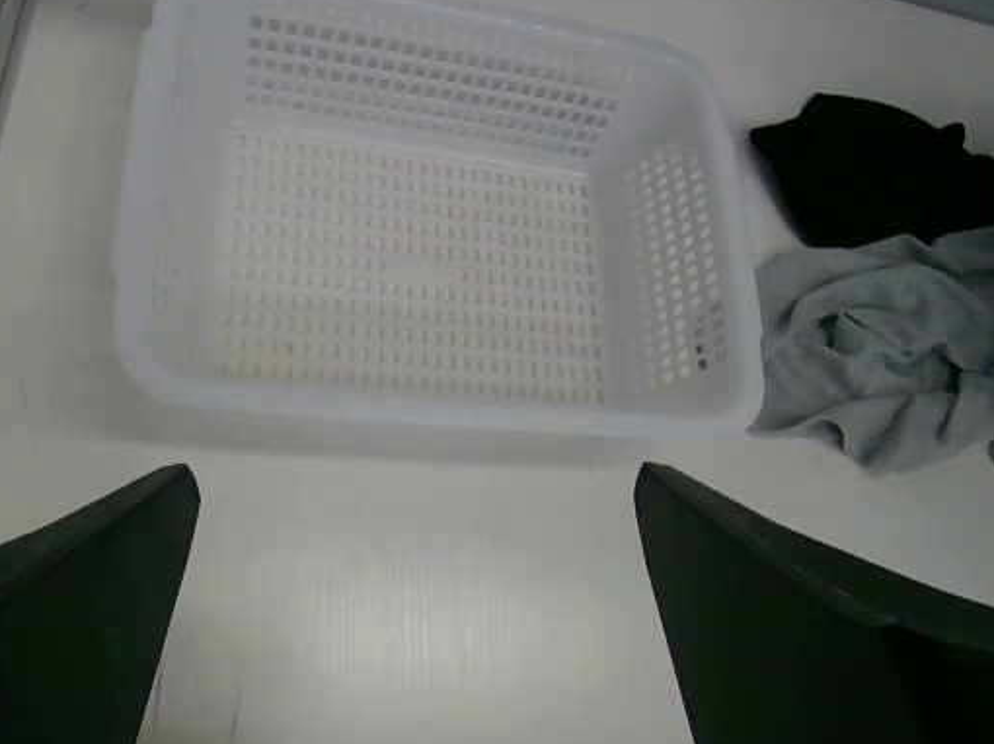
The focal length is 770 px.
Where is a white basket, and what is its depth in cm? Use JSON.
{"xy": [410, 207], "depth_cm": 52.4}
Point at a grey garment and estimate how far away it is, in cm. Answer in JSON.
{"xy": [899, 339], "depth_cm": 57.8}
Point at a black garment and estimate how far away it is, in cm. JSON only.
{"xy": [866, 172], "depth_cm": 61.3}
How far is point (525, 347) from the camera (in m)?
0.514
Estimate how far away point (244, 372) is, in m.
0.459
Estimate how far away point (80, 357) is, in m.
0.443
